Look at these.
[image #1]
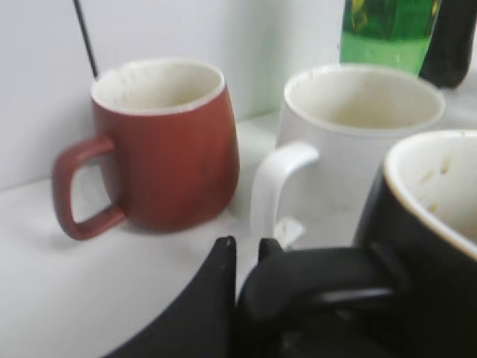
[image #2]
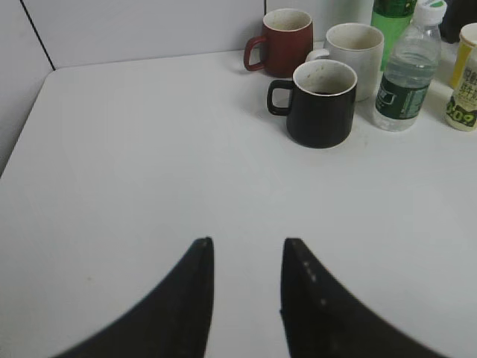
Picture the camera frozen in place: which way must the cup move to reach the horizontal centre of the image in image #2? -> left
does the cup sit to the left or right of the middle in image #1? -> left
